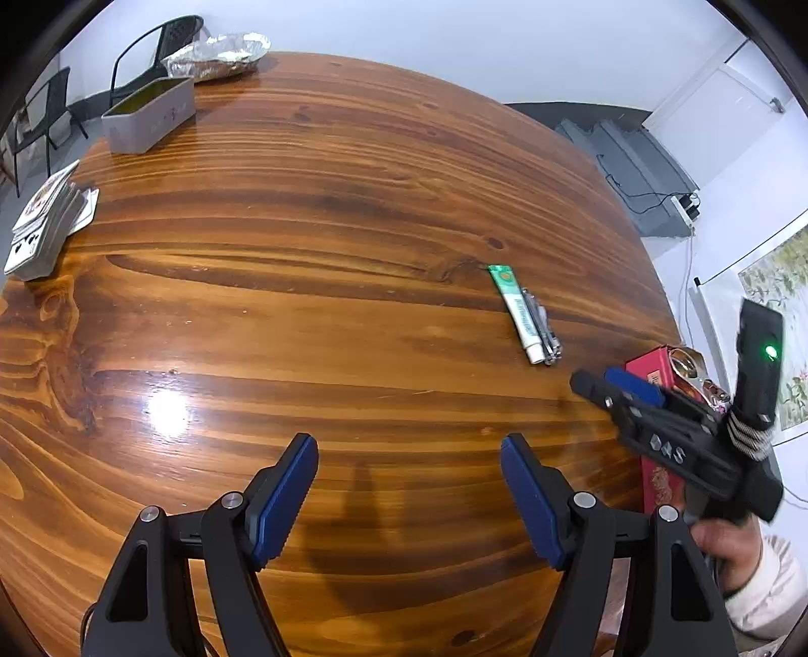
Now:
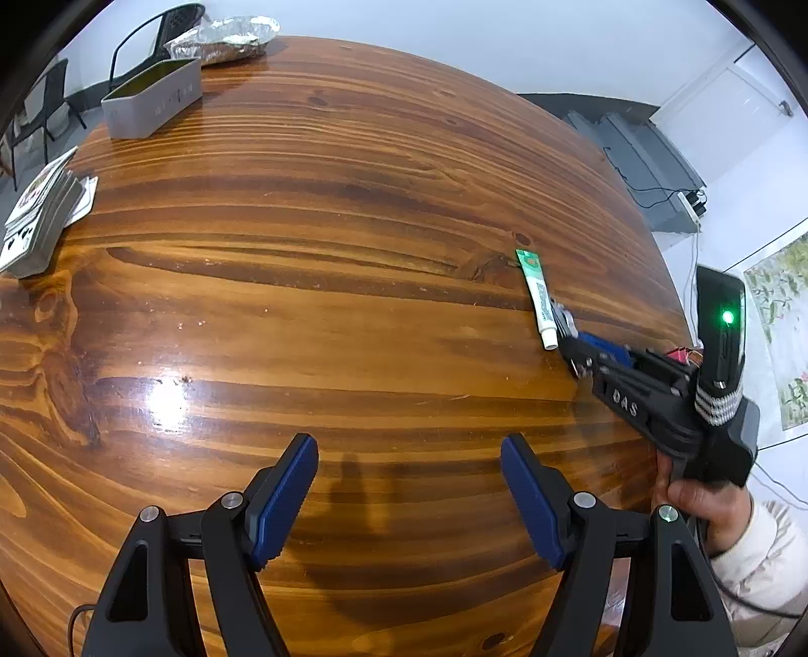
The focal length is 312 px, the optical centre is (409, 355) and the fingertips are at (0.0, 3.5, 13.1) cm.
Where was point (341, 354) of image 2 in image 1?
[310, 351]
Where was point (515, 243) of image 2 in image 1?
[487, 247]
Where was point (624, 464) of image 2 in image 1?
[606, 463]
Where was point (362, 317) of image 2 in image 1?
[331, 317]
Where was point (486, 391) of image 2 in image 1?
[450, 386]
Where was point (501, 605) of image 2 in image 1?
[471, 600]
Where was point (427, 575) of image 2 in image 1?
[397, 564]
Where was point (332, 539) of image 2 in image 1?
[307, 525]
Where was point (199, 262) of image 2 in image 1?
[188, 268]
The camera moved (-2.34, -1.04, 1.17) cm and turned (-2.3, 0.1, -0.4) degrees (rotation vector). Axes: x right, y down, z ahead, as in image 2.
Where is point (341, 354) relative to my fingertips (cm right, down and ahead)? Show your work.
Match in image 1: (310, 351)
Lens distortion: too large to triangulate
Depth by eye: about 17.9 cm
Right of the camera = (x - centre x) * depth / focal length = (341 - 409) * 17.9 / 312 = -3.9 cm
Down from the camera = (y - centre y) * depth / focal length = (354 - 355) * 17.9 / 312 = -0.1 cm
From the fingertips = (right, down, depth) - fingertips = (-3.9, -0.1, 17.9) - (0.0, 3.5, 13.1) = (-3.9, -3.6, 4.8) cm
Between the fingers? no
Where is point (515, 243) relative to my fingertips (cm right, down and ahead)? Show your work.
Match in image 1: (487, 247)
Lens distortion: too large to triangulate
Depth by eye: about 26.7 cm
Right of the camera: about 10.0 cm
Down from the camera: about -10.5 cm
From the fingertips = (right, down, depth) - fingertips = (10.0, -10.5, 26.7) - (0.0, 3.5, 13.1) = (10.0, -14.0, 13.6) cm
Between the fingers? no
